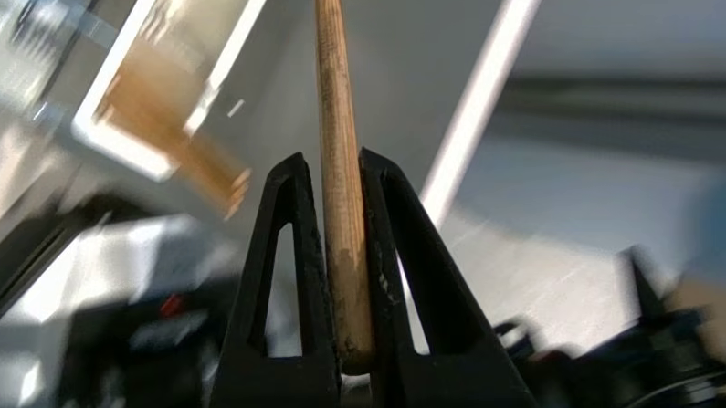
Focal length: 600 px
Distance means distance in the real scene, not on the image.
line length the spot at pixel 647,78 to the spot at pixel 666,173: 0.123 meters
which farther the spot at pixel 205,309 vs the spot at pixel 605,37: the spot at pixel 205,309
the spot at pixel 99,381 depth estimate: 0.740 meters
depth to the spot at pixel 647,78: 0.732 meters
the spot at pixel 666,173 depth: 0.774 meters
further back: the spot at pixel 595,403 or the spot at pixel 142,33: the spot at pixel 595,403
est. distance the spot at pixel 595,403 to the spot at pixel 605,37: 0.383 meters
